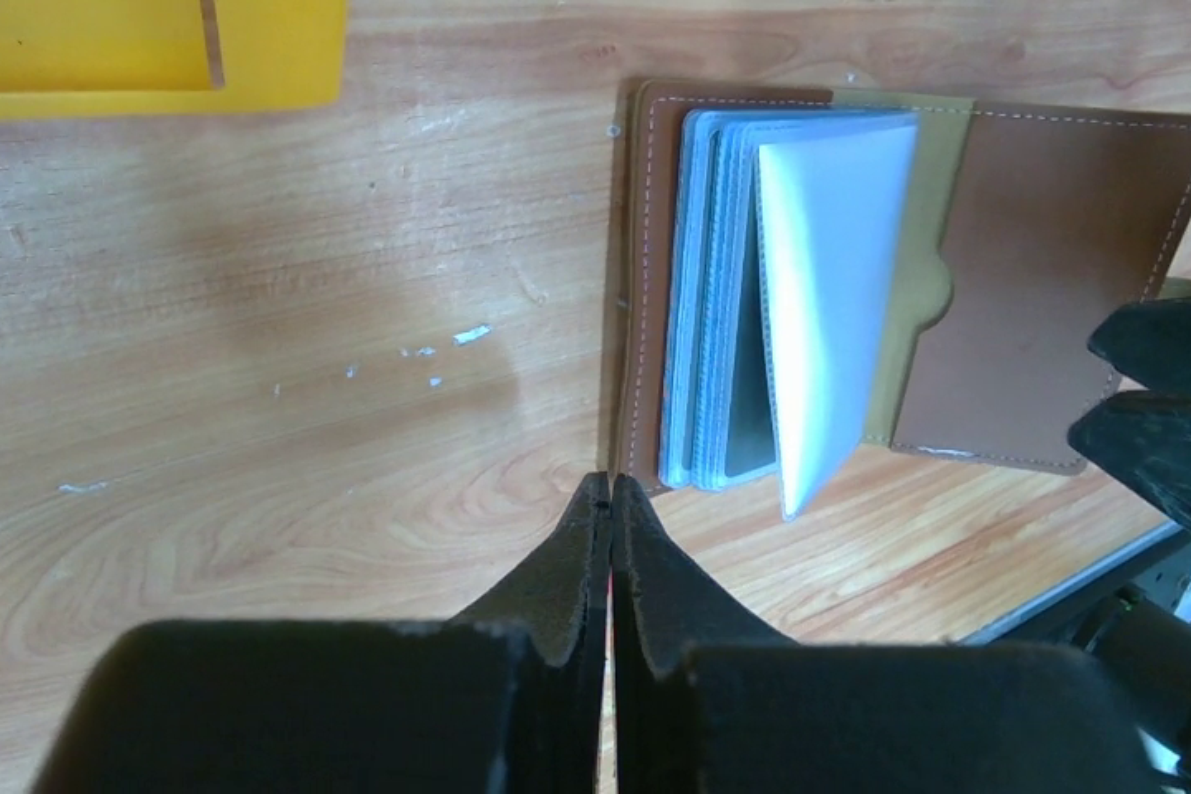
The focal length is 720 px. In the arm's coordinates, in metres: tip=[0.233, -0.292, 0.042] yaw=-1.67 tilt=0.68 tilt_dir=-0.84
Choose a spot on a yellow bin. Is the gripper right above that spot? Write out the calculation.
Yellow bin: at (7, 58)
Where the gripper would land: (542, 425)
Gap right in the image ≈ -0.080 m
Gap up in the image ≈ 0.078 m
Image right, in the arm's axes = (cos(yaw), sin(yaw)) = (cos(-1.67), sin(-1.67)) = (-0.099, -0.995)
Image up, in the arm's axes = (-sin(yaw), cos(yaw)) = (0.995, -0.099)
Move = gap right × image right + gap up × image up = -0.080 × (-0.099, -0.995) + 0.078 × (0.995, -0.099) = (0.086, 0.072) m
New position = tip + move = (0.233, -0.292) + (0.086, 0.072) = (0.319, -0.220) m
Distance to move = √(0.086² + 0.072²) = 0.112 m
Lined up (within 0.02 m)? 0.112 ≥ 0.02, so no
